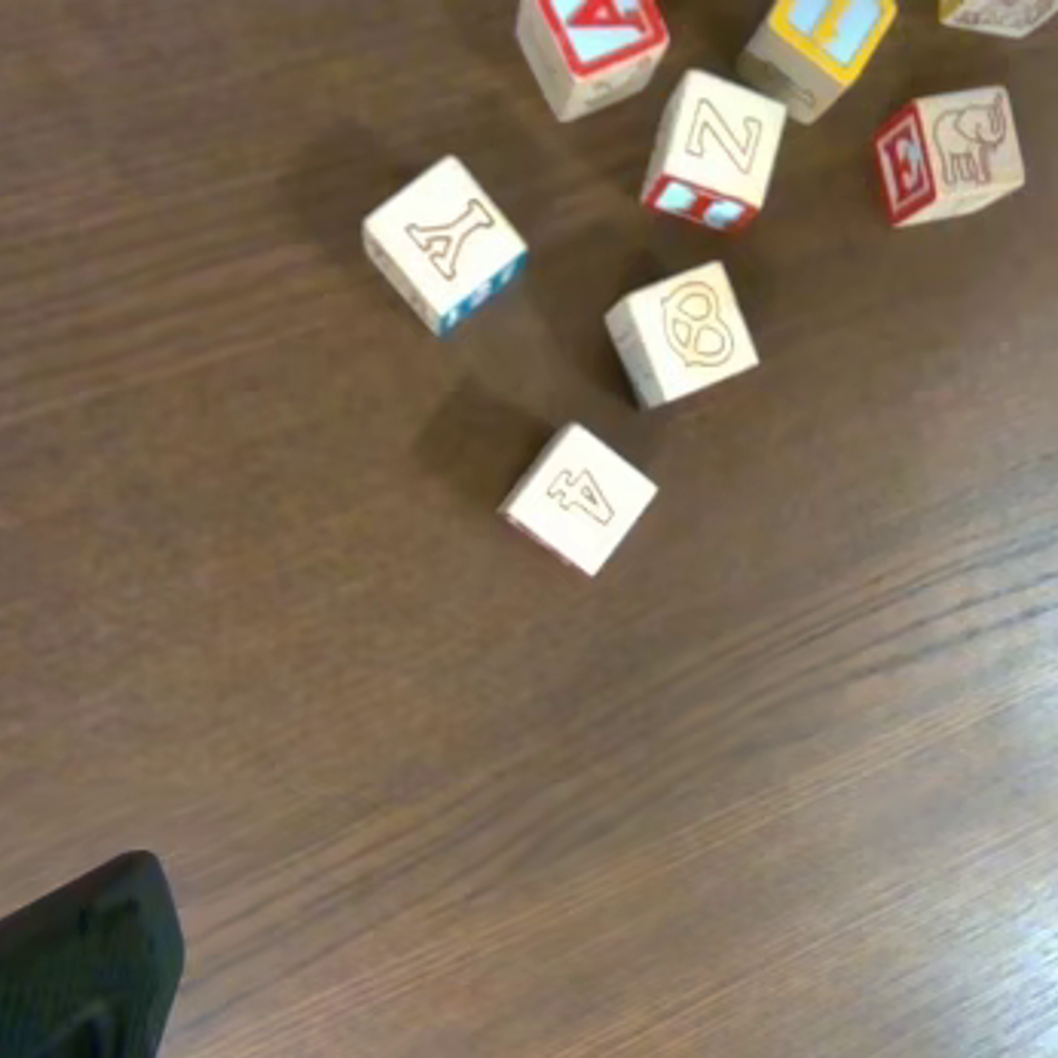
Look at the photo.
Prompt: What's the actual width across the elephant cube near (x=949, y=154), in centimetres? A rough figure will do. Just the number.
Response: 4

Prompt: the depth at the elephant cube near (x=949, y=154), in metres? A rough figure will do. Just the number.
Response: 0.29

